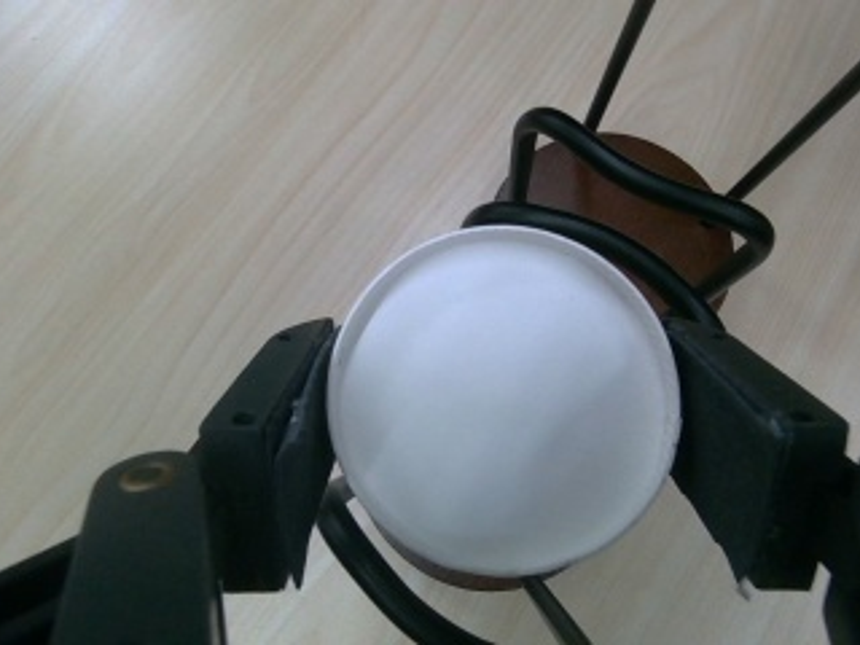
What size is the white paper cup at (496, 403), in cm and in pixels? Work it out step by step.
Physical size ≈ 5.2 cm
Edges: (347, 479), (660, 322)
Apparent size = √((660 - 347)² + (479 - 322)²) = 350 px
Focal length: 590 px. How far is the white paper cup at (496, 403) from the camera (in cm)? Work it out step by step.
Depth = focal length · physical size / apparent size = 590 · 5.2 / 350 = 8.8 cm
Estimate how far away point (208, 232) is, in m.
0.268
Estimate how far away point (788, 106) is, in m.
0.281
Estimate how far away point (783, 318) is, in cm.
25.3
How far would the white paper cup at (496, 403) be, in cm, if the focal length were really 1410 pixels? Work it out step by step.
Depth = focal length · physical size / apparent size = 1410 · 5.2 / 350 = 20.9 cm
